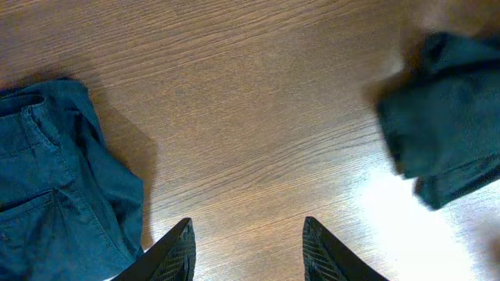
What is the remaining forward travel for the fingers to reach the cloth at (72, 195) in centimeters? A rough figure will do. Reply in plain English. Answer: The cloth at (72, 195) lies ahead of the gripper tips, along the gripper axis, by 14 centimeters.
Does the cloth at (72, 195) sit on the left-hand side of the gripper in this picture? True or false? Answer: true
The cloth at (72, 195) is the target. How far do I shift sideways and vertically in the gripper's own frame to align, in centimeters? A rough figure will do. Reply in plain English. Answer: In the end effector's frame, pointing the fingers straight at the cloth at (72, 195) calls for a shift of 19 centimeters to the left and 10 centimeters down.
